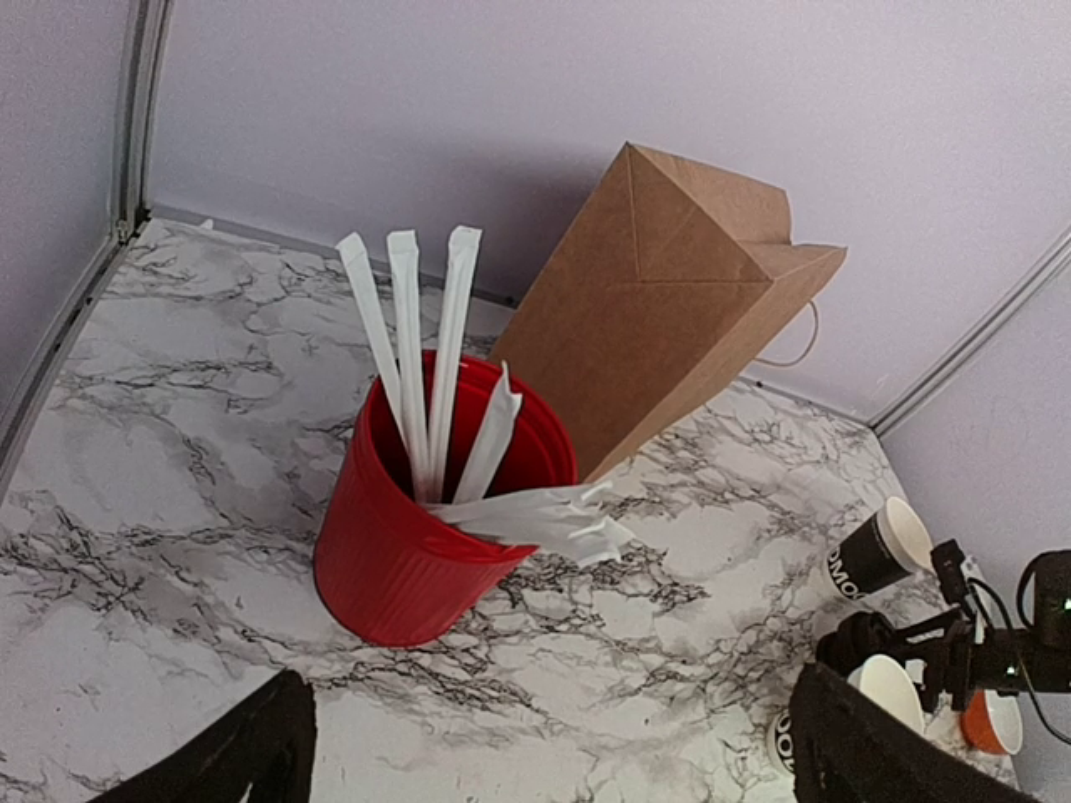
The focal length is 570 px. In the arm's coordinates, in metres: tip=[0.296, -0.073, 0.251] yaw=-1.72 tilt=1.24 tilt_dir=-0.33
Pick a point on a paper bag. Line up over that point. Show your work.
Paper bag: at (670, 303)
Going straight down, the gripper lands at: (343, 784)
Gap right in the image ≈ 0.098 m
Gap up in the image ≈ 0.234 m
Image right, in the arm's axes = (cos(yaw), sin(yaw)) = (cos(-1.72), sin(-1.72)) = (-0.149, -0.989)
Image up, in the arm's axes = (-sin(yaw), cos(yaw)) = (0.989, -0.149)
Move = gap right × image right + gap up × image up = 0.098 × (-0.149, -0.989) + 0.234 × (0.989, -0.149) = (0.217, -0.132) m
Goal = tip + move = (0.296, -0.073) + (0.217, -0.132) = (0.513, -0.205) m
Distance to move = √(0.217² + (-0.132)²) = 0.254 m
Lined up before the move (within 0.02 m)? 0.254 ≥ 0.02, so no
